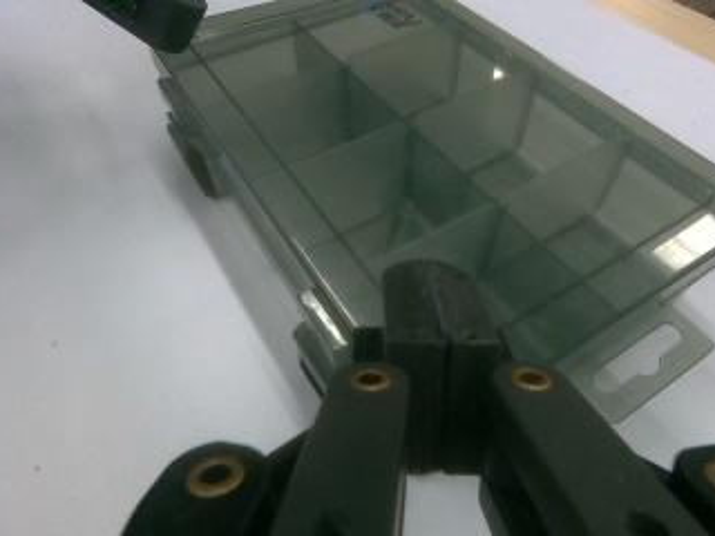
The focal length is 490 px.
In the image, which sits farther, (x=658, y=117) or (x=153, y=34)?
(x=658, y=117)

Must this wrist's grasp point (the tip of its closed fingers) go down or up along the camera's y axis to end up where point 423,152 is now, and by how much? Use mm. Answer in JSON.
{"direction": "up", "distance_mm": 51}

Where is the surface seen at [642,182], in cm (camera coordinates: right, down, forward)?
(10.1, -3.0, 16.7)

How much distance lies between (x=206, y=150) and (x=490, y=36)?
131mm

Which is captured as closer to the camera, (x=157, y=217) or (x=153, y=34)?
(x=153, y=34)

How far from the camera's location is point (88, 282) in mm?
190

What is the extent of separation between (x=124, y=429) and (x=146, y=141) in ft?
0.473

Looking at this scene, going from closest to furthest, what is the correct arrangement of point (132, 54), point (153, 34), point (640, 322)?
point (640, 322) < point (153, 34) < point (132, 54)

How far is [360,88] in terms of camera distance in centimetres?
19.7

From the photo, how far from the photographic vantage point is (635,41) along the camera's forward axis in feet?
0.946

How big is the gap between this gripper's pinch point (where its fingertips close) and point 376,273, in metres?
0.017

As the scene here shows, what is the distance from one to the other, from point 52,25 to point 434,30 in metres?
0.246

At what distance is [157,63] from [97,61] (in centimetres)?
10.6

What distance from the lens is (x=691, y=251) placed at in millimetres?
140

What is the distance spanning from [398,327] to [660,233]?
0.353 feet

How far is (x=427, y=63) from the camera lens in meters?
0.224

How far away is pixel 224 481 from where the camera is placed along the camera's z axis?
0.190 ft

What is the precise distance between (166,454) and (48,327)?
7.0 cm

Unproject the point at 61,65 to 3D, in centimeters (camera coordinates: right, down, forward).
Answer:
(-16.8, -11.5, 28.0)

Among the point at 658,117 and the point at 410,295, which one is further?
the point at 658,117

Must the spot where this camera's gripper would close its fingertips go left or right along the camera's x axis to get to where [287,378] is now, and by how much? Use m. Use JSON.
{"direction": "left", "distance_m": 0.037}

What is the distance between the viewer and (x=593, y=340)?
0.121 m

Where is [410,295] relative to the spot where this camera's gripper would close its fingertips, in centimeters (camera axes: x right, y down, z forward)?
(-0.3, -0.3, -1.6)

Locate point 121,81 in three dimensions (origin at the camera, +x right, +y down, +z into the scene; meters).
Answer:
(-0.130, -0.103, 0.271)

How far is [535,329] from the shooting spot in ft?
0.408

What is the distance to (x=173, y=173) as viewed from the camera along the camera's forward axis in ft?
0.743

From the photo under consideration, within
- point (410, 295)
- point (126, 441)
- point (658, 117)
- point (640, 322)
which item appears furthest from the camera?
point (658, 117)
